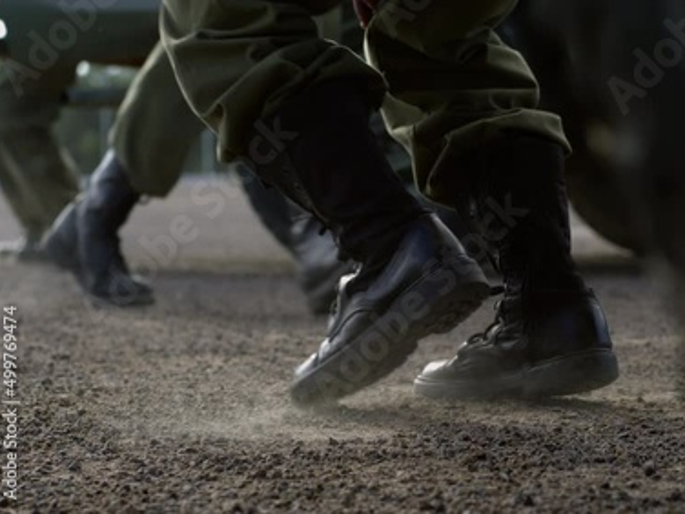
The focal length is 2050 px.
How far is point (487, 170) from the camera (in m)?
2.883
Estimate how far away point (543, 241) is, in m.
2.875
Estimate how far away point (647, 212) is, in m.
1.749
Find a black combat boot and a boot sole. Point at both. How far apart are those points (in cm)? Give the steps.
Black combat boot: pixel (365, 232), depth ≈ 277.6 cm
Boot sole: pixel (532, 380), depth ≈ 287.9 cm
Gap across the image ≈ 30.9 cm
Depth gap = 287.9 − 277.6 = 10.3 cm
Straight-line distance = √(gap across the image² + depth gap²) = √(30.9² + 10.3²) = 32.6 cm
